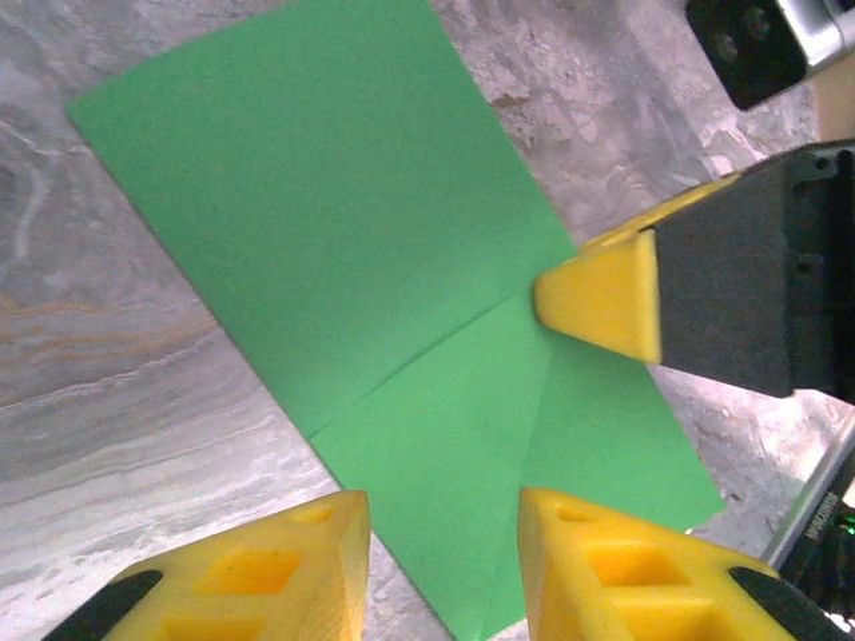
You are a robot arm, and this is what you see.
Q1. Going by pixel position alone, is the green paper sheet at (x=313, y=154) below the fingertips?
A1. no

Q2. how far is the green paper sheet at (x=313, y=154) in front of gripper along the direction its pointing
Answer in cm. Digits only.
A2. 9.0

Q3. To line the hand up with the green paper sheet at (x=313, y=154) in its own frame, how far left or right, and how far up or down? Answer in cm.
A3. left 3.8, up 5.0

